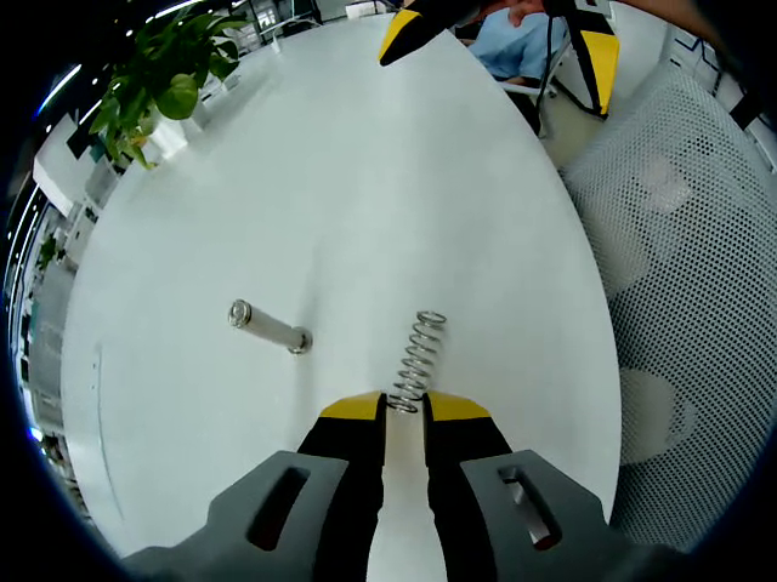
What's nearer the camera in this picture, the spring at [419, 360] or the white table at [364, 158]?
the spring
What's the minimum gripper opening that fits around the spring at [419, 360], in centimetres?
1.7 cm
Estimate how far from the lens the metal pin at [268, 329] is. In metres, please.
0.103 m
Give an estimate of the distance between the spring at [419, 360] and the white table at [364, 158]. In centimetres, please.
16.6 cm
